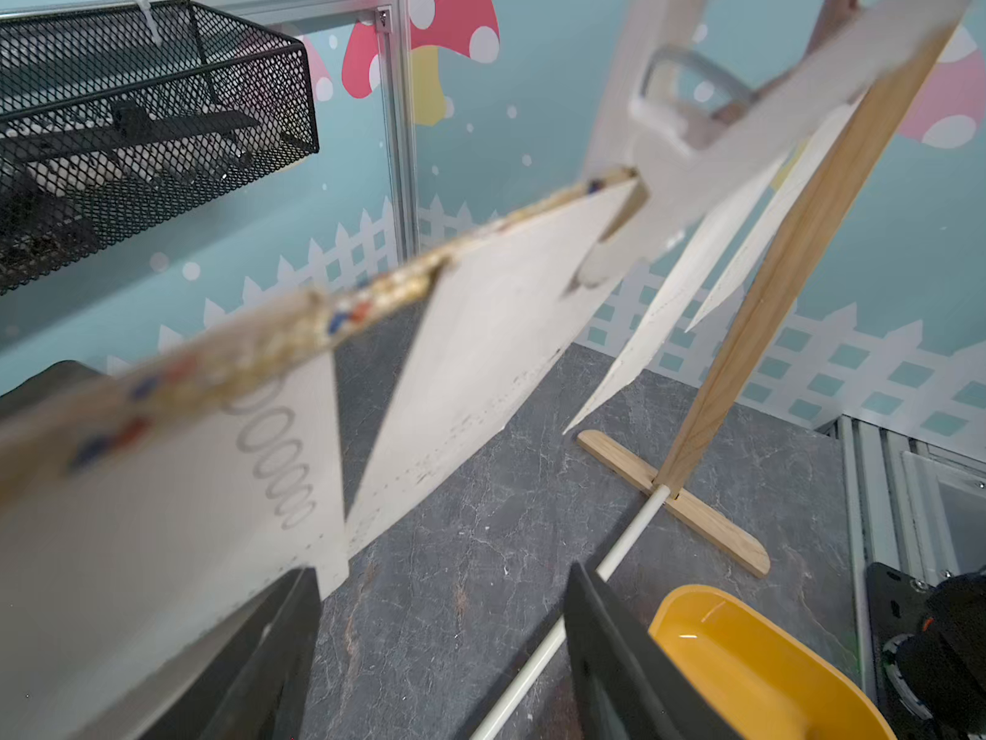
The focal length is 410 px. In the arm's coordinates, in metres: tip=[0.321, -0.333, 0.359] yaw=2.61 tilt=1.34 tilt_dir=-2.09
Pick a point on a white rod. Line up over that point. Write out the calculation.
White rod: at (508, 702)
Where the gripper would land: (438, 593)
Offset right in the image ≈ 0.048 m
Offset up in the image ≈ 0.049 m, ignoring height (the point only appears below the landing spot because of the viewpoint)
Image right, in the arm's axes = (cos(yaw), sin(yaw)) = (cos(2.61), sin(2.61)) = (-0.862, 0.507)
Image up, in the arm's axes = (-sin(yaw), cos(yaw)) = (-0.507, -0.862)
Move = offset right × image right + offset up × image up = 0.048 × (-0.862, 0.507) + 0.049 × (-0.507, -0.862) = (-0.066, -0.018) m
Goal = tip + move = (0.321, -0.333) + (-0.066, -0.018) = (0.255, -0.351) m
Distance to move = √((-0.066)² + (-0.018)²) = 0.068 m
Lined up to begin with (within 0.02 m)? 0.068 ≥ 0.02, so no
